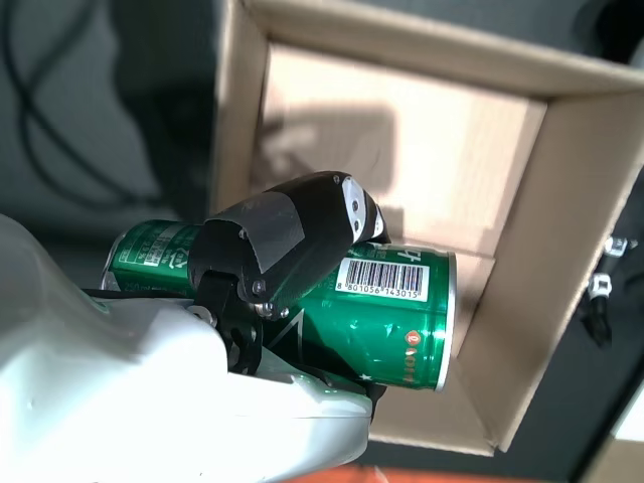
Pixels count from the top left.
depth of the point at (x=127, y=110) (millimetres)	254
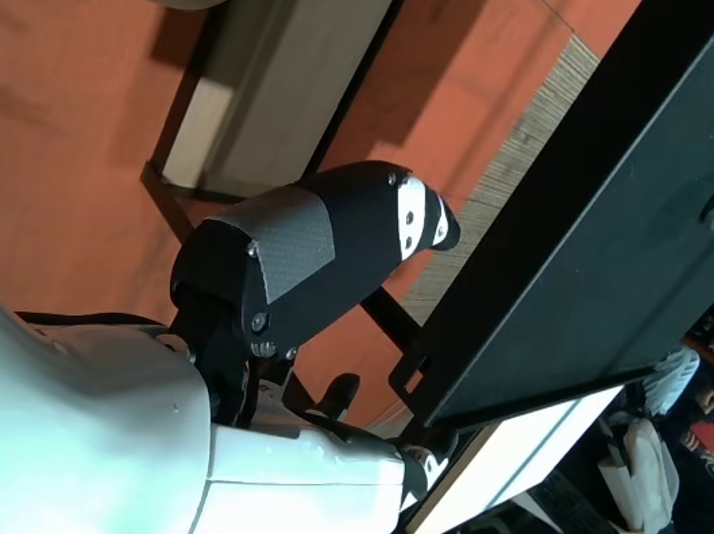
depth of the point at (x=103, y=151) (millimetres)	311
